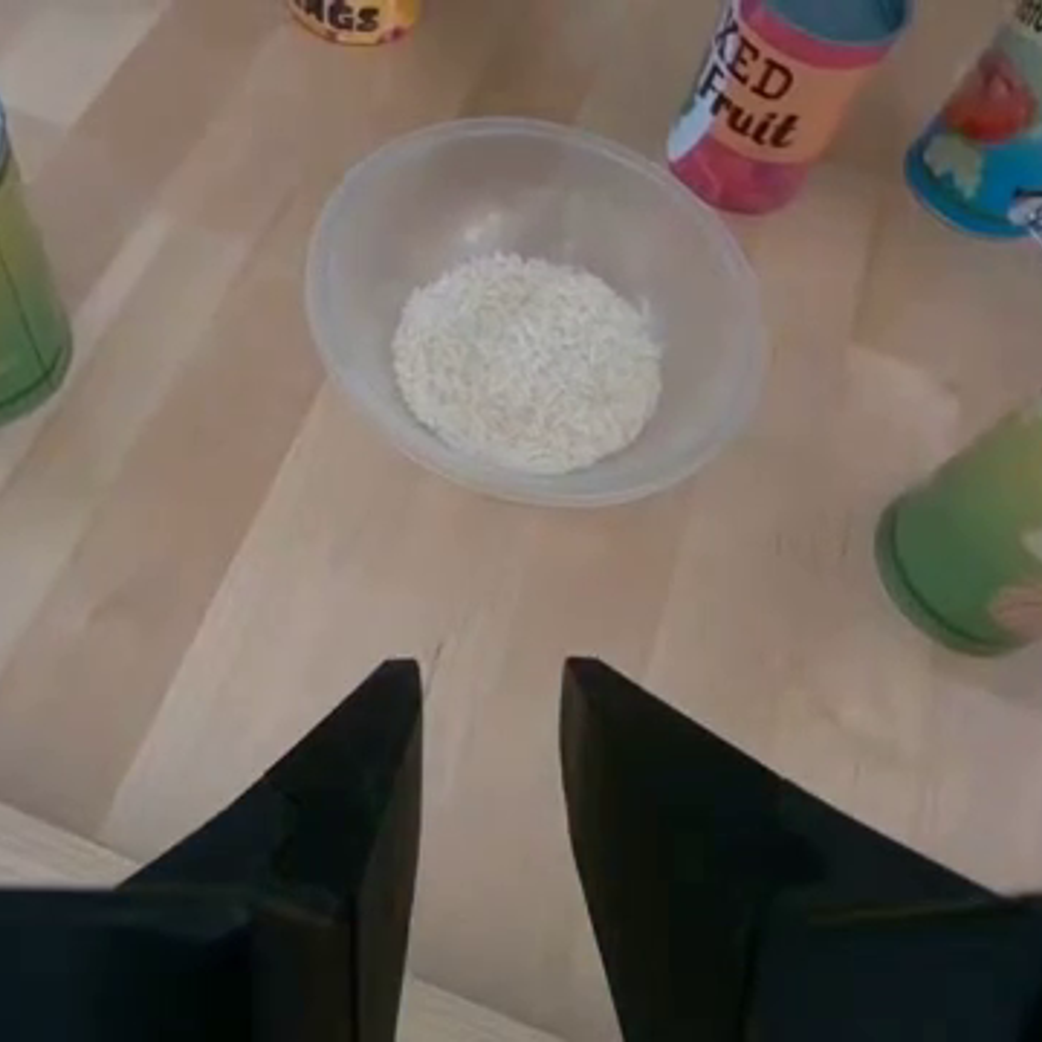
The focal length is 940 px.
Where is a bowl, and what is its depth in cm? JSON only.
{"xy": [484, 186], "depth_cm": 35.2}
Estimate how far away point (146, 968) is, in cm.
3.6
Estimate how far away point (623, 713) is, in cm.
8.9
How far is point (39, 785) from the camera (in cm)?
27.3
